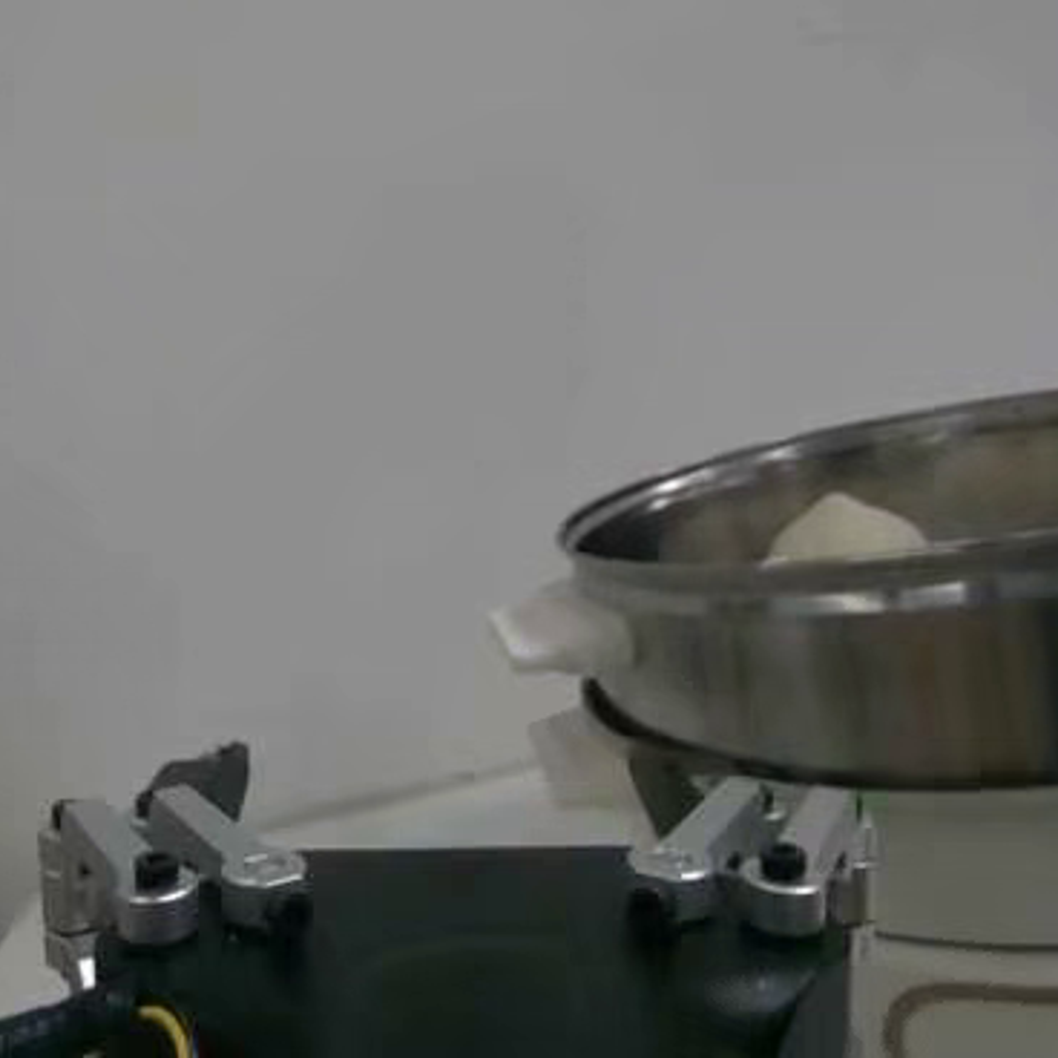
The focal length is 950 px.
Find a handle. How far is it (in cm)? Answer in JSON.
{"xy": [559, 631], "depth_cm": 36.6}
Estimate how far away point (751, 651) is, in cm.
30.4
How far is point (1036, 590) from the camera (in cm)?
25.9
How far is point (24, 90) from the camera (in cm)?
64.1
